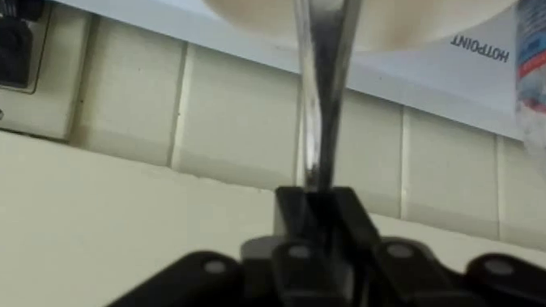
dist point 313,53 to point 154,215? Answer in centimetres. about 19.9 cm
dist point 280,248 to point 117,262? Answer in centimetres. about 21.0 cm
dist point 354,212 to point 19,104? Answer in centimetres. about 23.9 cm
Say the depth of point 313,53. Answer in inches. about 6.3 in
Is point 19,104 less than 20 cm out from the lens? no
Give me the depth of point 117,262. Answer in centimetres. about 31.6 cm
